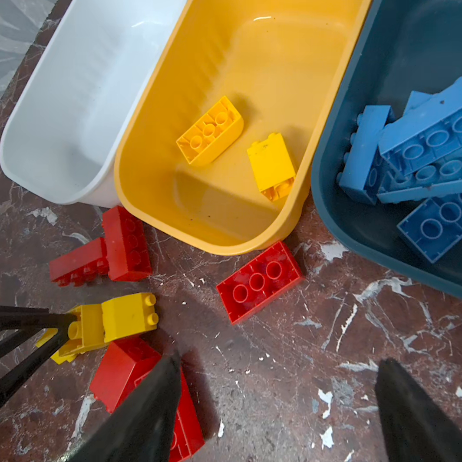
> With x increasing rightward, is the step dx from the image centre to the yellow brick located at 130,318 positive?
no
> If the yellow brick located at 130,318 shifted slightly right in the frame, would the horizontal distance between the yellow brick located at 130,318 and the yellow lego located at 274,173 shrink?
yes
